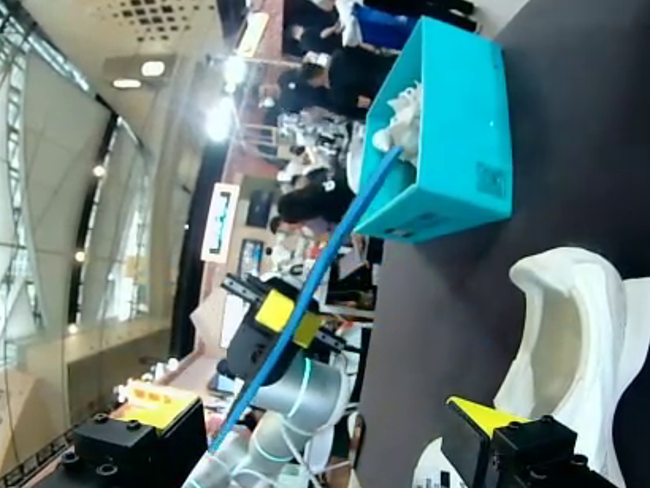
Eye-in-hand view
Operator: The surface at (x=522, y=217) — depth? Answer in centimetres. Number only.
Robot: 36.5
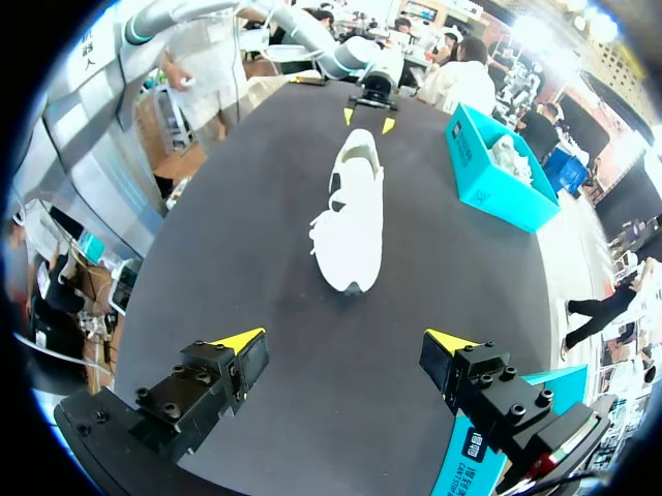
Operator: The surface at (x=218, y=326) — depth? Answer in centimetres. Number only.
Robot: 28.6
